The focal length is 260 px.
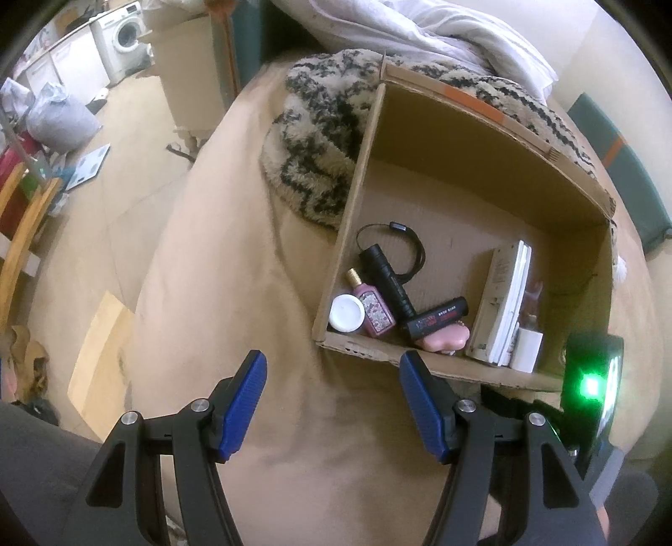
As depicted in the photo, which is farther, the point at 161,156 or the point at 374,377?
the point at 161,156

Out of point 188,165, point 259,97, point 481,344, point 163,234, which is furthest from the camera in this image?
point 188,165

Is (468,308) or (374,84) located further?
(374,84)

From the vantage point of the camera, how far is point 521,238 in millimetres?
246

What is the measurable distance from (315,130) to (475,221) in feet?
0.620

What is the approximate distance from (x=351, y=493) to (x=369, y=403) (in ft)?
0.284

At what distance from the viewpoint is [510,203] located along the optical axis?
0.755ft

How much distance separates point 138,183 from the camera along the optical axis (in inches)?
30.57

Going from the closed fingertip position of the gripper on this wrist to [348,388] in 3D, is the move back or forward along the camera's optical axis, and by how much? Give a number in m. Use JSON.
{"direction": "forward", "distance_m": 0.070}

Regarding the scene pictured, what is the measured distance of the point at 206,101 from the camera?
0.571 m

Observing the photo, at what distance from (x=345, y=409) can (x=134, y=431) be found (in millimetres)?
170

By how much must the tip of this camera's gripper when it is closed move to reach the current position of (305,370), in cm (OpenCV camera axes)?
(-2.2, 3.4, 7.0)

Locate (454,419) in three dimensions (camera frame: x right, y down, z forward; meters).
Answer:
(0.039, 0.043, 0.069)

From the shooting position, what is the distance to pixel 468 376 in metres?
0.144

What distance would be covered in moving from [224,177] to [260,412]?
9.61 inches

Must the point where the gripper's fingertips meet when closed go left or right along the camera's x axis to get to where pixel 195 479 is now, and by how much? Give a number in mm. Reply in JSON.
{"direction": "left", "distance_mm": 33}

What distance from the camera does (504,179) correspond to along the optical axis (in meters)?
0.197

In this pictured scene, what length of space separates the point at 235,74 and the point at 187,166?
0.638 meters

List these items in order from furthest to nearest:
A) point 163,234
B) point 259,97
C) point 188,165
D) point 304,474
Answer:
point 188,165 > point 259,97 > point 163,234 > point 304,474

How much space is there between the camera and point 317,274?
22.9 centimetres

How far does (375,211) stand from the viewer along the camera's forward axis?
0.237 metres

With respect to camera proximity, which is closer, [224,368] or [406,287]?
[224,368]

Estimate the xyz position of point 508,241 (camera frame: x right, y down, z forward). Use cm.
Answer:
(20.0, -5.0, 24.5)

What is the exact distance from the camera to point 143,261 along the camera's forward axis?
0.688 m

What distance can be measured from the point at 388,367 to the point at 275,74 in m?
0.508

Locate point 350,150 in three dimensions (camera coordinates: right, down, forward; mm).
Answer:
(16, -129, 222)

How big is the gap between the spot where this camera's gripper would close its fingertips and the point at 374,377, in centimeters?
9.4
